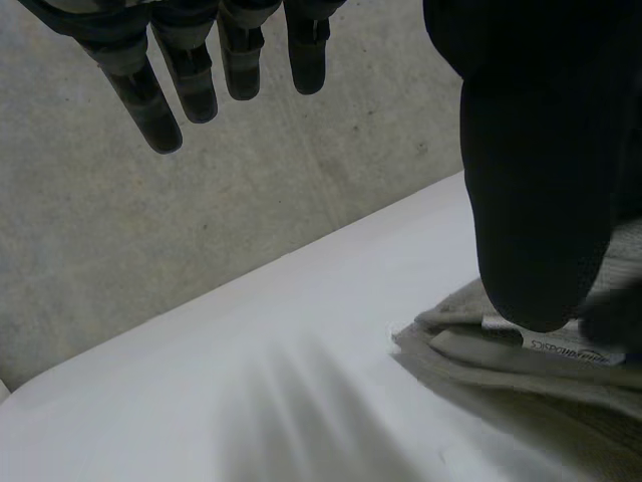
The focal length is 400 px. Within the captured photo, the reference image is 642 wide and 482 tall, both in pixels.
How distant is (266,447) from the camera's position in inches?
9.63

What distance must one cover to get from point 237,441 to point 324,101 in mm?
566

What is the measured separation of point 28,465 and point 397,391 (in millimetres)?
341

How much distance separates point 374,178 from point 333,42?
0.796ft

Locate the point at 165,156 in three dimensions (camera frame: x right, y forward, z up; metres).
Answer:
(-0.245, 0.613, 0.138)

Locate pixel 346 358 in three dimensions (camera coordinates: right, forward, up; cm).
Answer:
(1.9, 29.9, -8.7)

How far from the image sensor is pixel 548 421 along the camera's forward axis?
7.21 inches

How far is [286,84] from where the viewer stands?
654 mm

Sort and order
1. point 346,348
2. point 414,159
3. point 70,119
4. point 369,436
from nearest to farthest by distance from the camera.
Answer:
point 369,436
point 346,348
point 70,119
point 414,159

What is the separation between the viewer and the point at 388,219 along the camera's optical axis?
2.098 ft

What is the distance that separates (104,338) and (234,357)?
357mm

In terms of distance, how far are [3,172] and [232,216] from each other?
32.3 cm

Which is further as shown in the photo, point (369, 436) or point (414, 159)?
point (414, 159)

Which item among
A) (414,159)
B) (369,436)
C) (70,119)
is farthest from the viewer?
(414,159)

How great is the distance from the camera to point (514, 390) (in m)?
0.20

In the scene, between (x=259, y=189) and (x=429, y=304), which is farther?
(x=259, y=189)

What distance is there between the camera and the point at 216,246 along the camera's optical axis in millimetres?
656

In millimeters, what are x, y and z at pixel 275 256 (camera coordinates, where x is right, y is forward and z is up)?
(-81, 687, -21)

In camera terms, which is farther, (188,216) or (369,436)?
(188,216)

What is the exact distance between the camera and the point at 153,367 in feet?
1.44

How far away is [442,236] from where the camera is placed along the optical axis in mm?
462

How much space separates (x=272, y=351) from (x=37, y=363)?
462 mm

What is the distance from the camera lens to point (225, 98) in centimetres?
62.8
